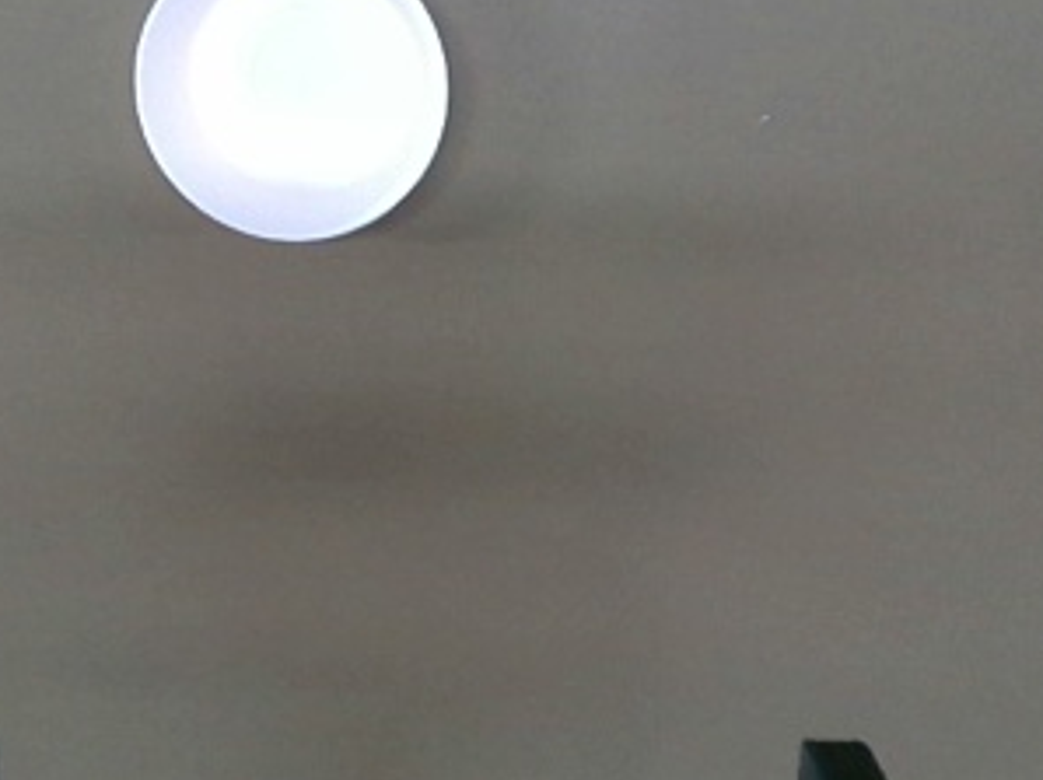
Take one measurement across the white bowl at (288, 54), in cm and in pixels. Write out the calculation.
Real size: about 12.0 cm
Edges: (138, 85), (446, 85)
Apparent size = 446 - 138 = 308 px
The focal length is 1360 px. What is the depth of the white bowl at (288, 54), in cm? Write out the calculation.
Depth = focal length * real size / apparent size = 1360 * 12.0 / 308 = 53.0 cm
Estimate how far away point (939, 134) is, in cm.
56.6
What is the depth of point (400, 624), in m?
0.616
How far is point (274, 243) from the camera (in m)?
0.574
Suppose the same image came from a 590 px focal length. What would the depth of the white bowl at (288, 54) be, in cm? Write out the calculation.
Depth = focal length * real size / apparent size = 590 * 12.0 / 308 = 23.0 cm
